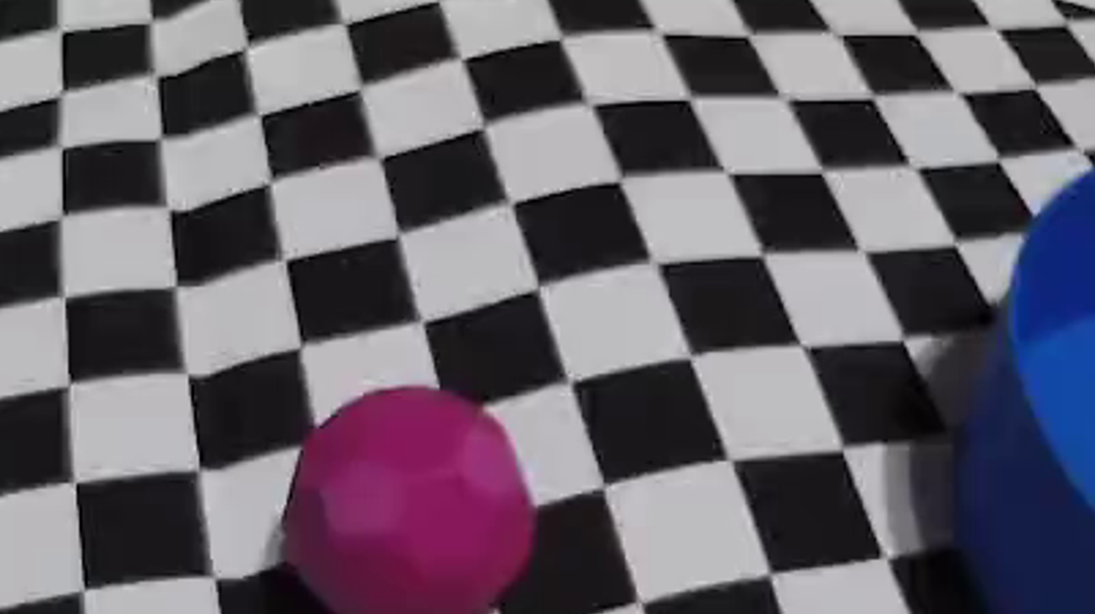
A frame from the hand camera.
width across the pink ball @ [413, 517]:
3.3 cm
